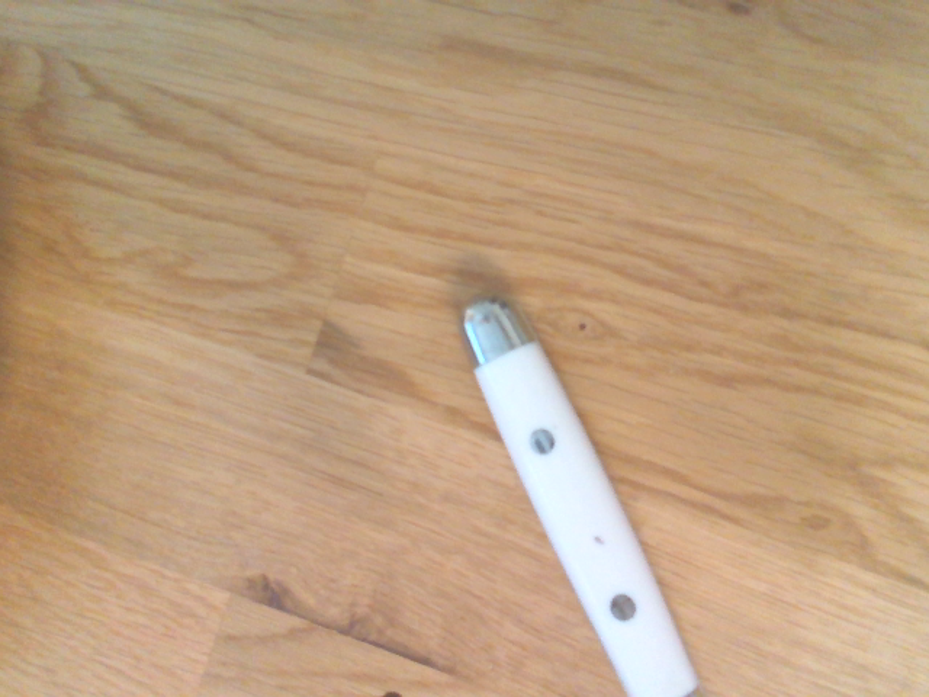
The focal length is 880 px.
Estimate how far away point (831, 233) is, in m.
0.192
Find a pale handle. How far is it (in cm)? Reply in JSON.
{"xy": [581, 510], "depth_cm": 17.9}
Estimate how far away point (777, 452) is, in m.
0.190
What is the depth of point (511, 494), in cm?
19.4
